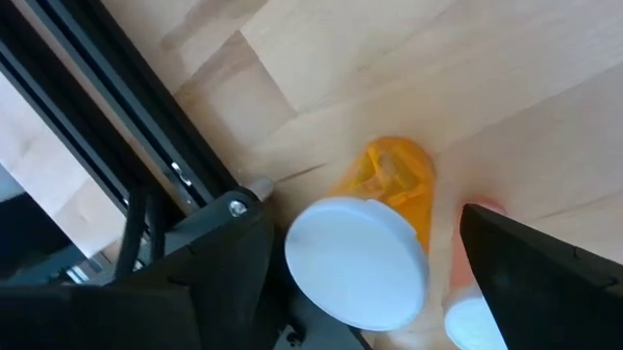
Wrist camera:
Which way should you move, and how far in each direction, so you point directly at the small pinkish bottle @ (472,320)? Tell me briefly.

3.1 centimetres to the right and 2.3 centimetres down.

How far are the fingers' ends from the white cap @ (357,261)? Tell me briefly.

I'd put it at 1.5 centimetres.

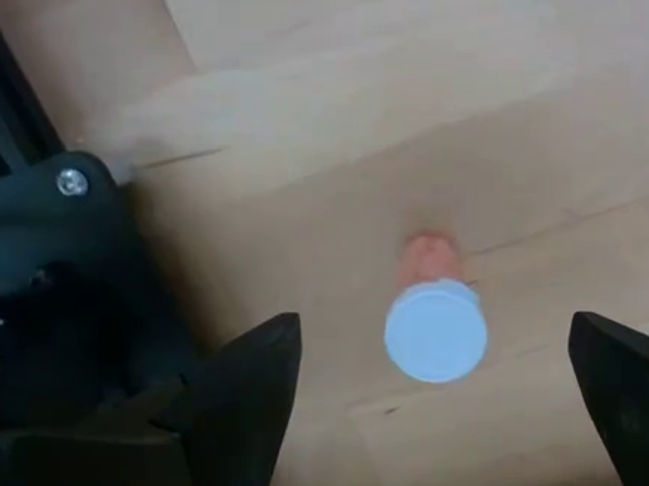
How far are the fingers' ends from the white cap @ (437,330)? Tell me briefly.

I'd put it at 1.4 centimetres.

